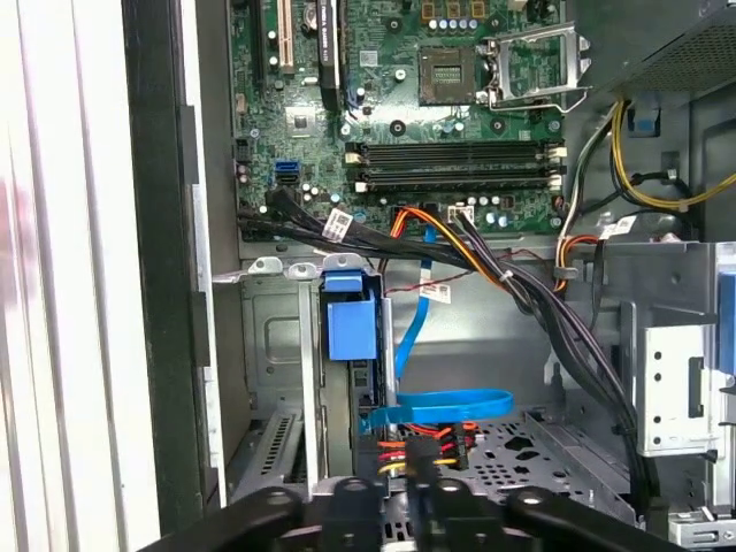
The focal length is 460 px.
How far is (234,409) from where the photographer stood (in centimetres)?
29.9

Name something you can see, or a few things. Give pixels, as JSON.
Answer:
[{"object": "blue ribbon cable", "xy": [442, 406]}]

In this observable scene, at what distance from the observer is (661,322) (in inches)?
9.59

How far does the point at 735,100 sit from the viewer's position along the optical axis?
1.050 ft

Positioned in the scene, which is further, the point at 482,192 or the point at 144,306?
the point at 482,192

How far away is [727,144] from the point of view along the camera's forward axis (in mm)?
327

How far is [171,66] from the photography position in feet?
0.588

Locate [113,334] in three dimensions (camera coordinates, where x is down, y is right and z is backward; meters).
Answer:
(0.042, -0.200, -0.359)

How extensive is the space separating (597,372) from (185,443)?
0.224 metres

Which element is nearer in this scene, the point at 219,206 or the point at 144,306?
the point at 144,306

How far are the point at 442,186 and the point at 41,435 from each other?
0.370 m

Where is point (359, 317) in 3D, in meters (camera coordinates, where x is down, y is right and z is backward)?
(0.017, -0.003, -0.205)

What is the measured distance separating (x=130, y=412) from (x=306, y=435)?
22.5 cm

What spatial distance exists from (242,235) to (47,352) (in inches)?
7.38

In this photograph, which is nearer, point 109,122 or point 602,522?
point 602,522

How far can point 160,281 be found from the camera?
184 mm

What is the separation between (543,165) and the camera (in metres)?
0.339

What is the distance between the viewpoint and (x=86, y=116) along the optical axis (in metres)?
0.349
